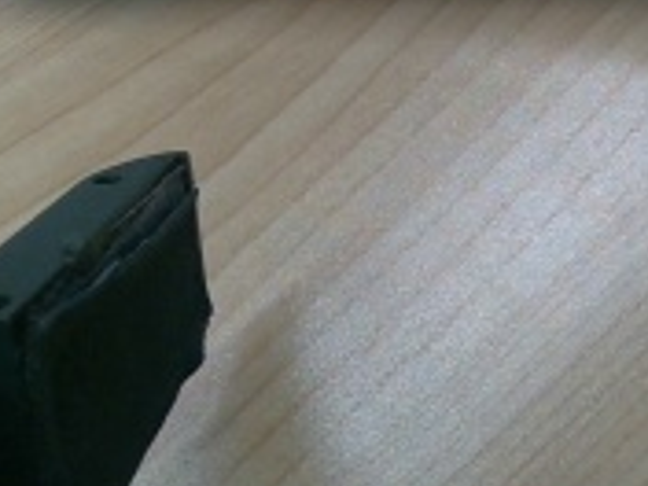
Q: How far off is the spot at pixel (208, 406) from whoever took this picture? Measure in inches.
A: Approx. 4.7 in
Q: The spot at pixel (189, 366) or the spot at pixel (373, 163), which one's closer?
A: The spot at pixel (189, 366)
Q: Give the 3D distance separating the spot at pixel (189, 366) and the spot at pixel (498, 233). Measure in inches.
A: Approx. 1.9 in
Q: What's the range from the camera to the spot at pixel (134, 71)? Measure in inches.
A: Approx. 5.7 in
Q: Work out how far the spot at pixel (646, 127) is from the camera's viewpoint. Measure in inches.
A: Approx. 4.8 in
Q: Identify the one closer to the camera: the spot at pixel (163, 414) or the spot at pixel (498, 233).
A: The spot at pixel (163, 414)
